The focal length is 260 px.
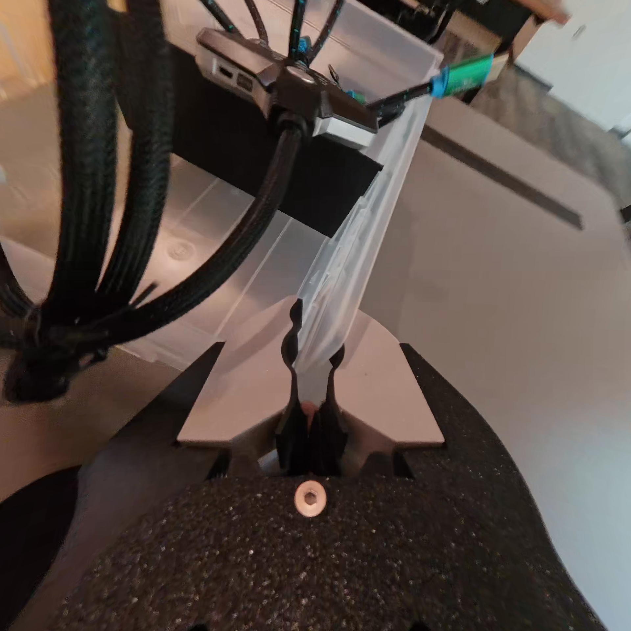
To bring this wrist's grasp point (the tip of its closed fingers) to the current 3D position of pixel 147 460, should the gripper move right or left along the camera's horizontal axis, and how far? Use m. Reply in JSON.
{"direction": "left", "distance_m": 0.036}

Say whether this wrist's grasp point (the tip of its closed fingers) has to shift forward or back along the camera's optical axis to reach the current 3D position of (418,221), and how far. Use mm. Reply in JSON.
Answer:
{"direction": "forward", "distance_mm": 140}

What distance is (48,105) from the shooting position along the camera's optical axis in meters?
0.207

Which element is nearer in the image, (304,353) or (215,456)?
(215,456)

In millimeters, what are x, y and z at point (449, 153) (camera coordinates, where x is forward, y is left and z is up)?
(369, -187, 226)

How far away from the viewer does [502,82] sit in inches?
114.46

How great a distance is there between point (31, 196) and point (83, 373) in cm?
12.9

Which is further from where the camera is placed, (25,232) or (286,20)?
(286,20)

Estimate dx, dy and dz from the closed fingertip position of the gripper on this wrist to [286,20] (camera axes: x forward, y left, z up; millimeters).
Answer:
(109, 26, 274)

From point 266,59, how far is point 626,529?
39.2 centimetres

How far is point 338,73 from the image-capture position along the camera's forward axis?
10.34 inches

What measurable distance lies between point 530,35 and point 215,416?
4.969 m

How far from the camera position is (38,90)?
210 millimetres

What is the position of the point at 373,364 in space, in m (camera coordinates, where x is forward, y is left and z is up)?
(0.086, -0.019, -0.016)

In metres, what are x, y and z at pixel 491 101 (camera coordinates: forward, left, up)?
(2.563, -1.701, 2.076)

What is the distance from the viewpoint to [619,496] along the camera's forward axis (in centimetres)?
21.1

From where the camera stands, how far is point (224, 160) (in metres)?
0.196

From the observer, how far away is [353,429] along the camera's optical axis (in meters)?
0.068

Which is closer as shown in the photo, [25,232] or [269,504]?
[269,504]

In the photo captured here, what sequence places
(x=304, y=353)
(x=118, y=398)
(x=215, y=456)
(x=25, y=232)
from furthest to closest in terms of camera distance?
(x=25, y=232) > (x=118, y=398) > (x=304, y=353) > (x=215, y=456)

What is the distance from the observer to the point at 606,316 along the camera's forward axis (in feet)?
1.029

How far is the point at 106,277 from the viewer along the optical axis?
61 mm

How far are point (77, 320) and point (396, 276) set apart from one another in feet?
0.731

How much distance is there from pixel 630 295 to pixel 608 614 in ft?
1.202

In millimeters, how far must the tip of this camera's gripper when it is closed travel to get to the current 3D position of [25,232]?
182

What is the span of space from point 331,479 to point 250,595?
0.021 metres

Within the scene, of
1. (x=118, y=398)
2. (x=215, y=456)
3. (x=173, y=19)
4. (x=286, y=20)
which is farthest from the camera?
(x=286, y=20)
